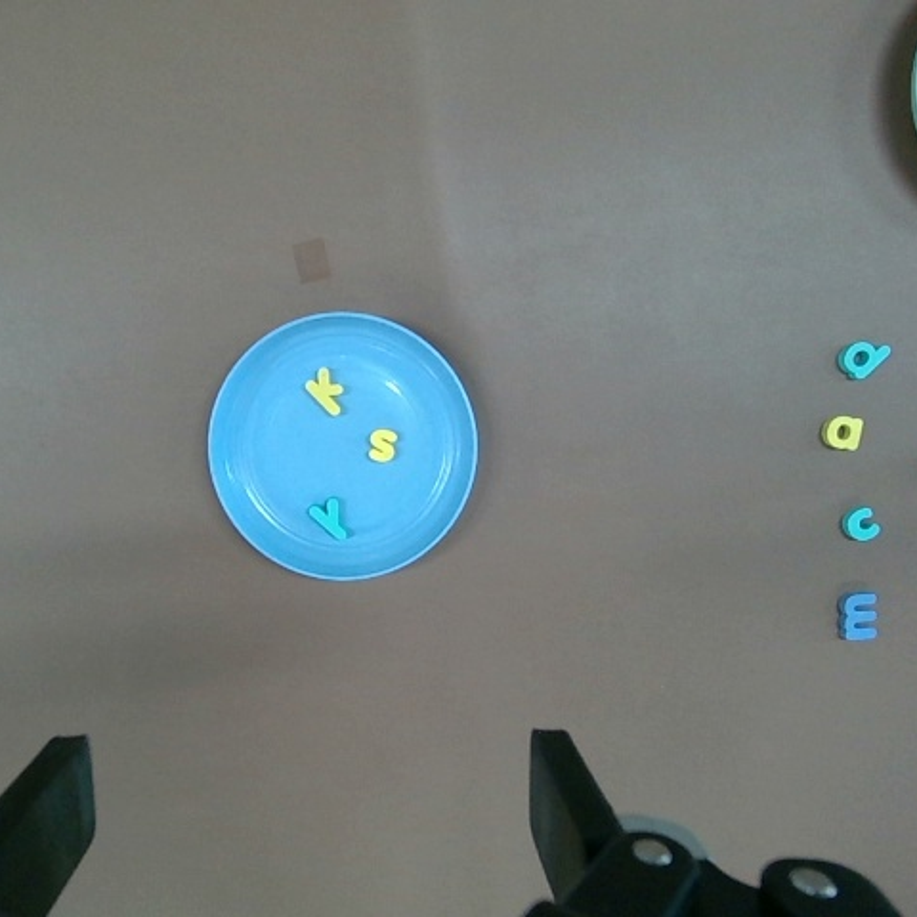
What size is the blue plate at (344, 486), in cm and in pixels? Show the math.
Actual span ≈ 19.7 cm
Edge pixels: (209, 447), (476, 447)
Span in pixels = 476 - 209 = 267 px
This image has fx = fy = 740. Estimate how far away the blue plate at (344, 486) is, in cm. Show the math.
Distance from the camera = focal length * actual span / span in pixels = 740 * 19.7 / 267 = 54.6 cm
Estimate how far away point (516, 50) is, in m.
0.53
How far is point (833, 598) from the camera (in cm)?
56.8
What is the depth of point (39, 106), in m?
0.54
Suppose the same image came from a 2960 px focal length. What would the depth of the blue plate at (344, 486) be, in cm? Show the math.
Distance from the camera = focal length * actual span / span in pixels = 2960 * 19.7 / 267 = 218.4 cm
